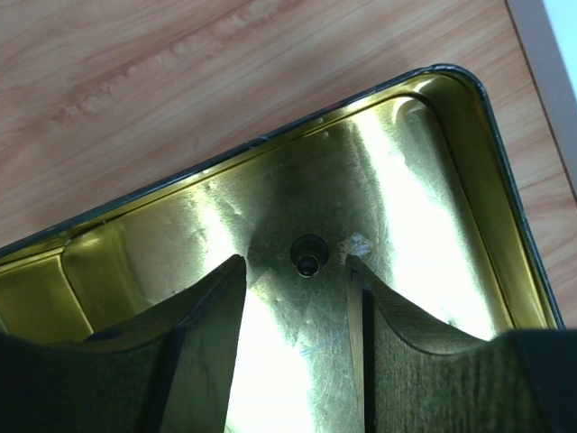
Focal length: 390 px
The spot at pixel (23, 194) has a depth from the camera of 0.175 m.
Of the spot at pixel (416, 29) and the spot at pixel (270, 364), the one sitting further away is the spot at pixel (270, 364).
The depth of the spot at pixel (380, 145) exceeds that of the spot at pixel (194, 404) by 0.070 m.
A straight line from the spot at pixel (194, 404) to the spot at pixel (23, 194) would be 0.144 m long.
